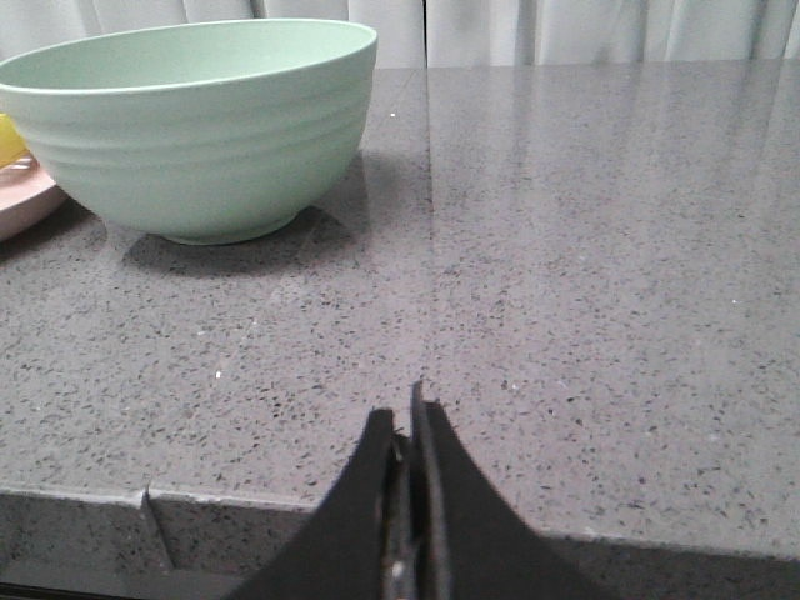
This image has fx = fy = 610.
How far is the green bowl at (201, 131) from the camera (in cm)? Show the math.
Real span ≈ 16.0 cm
Edges: (27, 143), (364, 124)
Span in the image = √((364 - 27)² + (143 - 124)²) = 338 px
Distance from the camera = focal length × real span / span in the image = 610 × 16.0 / 338 = 28.9 cm
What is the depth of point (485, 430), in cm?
21.2
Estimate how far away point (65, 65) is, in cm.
37.1
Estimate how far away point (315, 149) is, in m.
0.30
